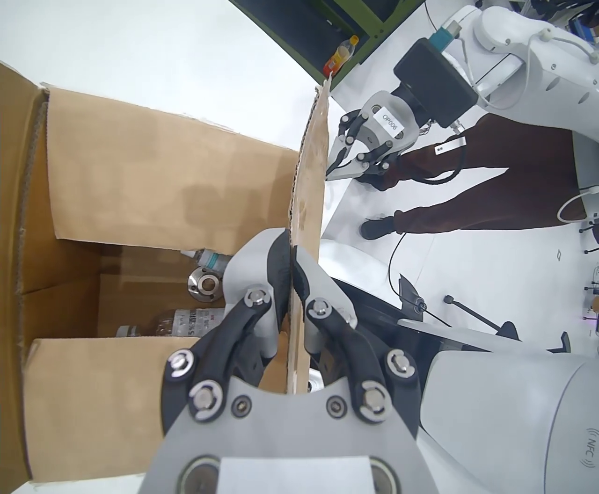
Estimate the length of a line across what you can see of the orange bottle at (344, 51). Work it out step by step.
Actual span: about 19.2 cm
Opposite edges: (325, 75), (357, 36)
Span in the image = sqrt((357 - 325)^2 + (75 - 36)^2) = 50 px
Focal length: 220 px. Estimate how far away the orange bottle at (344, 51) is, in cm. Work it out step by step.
Distance = focal length * actual span / span in the image = 220 * 19.2 / 50 = 84.5 cm
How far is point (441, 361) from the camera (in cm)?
38.3
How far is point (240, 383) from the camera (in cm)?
6.3
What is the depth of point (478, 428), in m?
0.276
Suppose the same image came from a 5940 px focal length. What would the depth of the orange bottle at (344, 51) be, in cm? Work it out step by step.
Distance = focal length * actual span / span in the image = 5940 * 19.2 / 50 = 2281.0 cm
